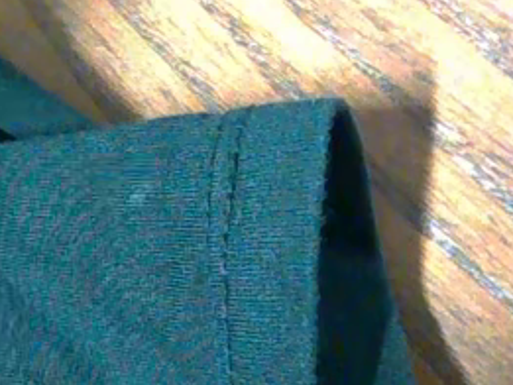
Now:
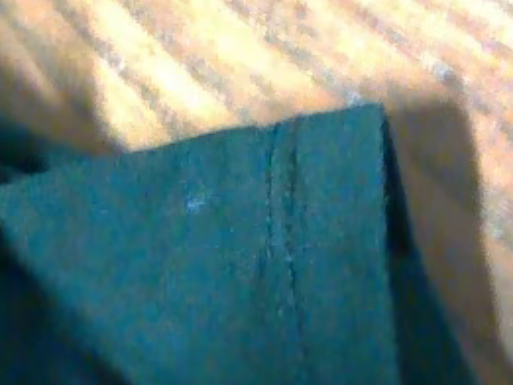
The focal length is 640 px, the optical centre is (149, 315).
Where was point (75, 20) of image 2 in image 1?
out of view
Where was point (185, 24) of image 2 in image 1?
out of view
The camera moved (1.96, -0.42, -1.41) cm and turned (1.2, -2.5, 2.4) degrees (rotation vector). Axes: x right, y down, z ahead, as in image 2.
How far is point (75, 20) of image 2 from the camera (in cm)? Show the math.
Match in image 1: out of view, so can't triangulate
Estimated depth ≈ 12.0 cm
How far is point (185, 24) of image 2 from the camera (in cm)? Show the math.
Match in image 1: out of view, so can't triangulate
Estimated depth ≈ 11.0 cm
